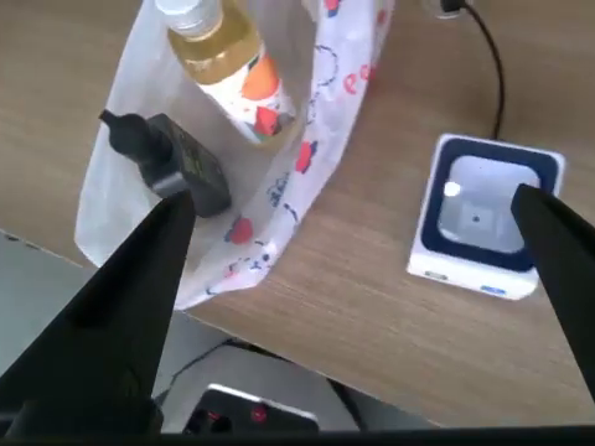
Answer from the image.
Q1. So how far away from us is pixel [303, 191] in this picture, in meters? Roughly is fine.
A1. 0.32 m

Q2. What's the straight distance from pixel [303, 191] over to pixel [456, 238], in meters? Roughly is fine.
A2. 0.12 m

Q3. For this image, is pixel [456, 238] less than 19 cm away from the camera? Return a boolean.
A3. false

